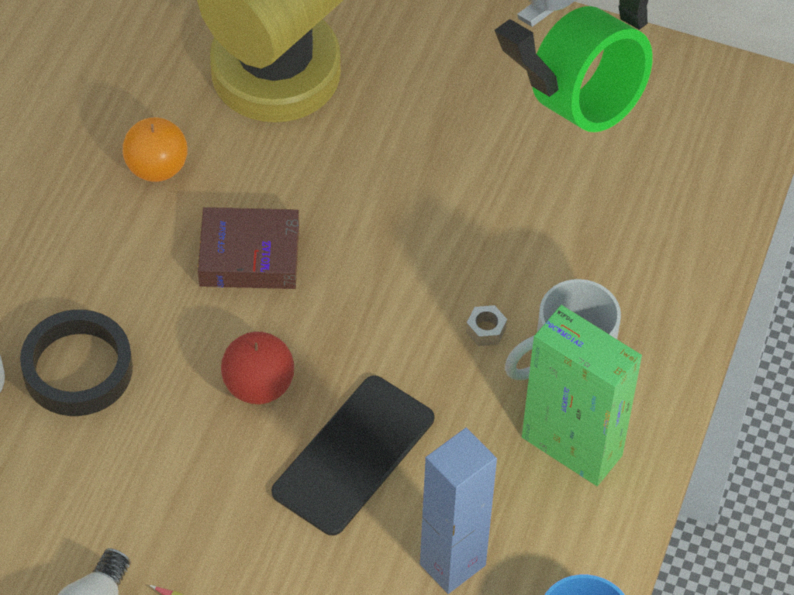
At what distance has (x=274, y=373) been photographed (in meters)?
2.06

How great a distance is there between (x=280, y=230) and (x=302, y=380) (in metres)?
0.15

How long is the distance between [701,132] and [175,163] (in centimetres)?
51.1

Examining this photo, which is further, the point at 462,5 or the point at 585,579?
the point at 462,5

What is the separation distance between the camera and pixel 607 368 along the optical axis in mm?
1931

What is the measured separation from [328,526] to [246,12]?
486mm

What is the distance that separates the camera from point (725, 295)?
7.143 ft

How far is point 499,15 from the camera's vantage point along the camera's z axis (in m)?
2.36

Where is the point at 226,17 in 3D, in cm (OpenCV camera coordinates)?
(-16.0, -26.2, 219.3)

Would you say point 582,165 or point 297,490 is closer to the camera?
point 297,490

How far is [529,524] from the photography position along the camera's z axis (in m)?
2.04

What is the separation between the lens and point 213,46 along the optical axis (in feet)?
7.51

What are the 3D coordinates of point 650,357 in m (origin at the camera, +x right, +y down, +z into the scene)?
(0.231, 0.055, 2.138)

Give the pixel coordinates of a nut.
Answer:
[486,316]

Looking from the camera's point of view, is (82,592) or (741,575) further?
(741,575)

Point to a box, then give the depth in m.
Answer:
(457, 510), 1.880 m

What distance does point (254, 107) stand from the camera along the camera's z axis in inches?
89.00

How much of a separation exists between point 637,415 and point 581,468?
0.276ft

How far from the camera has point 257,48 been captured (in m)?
2.19
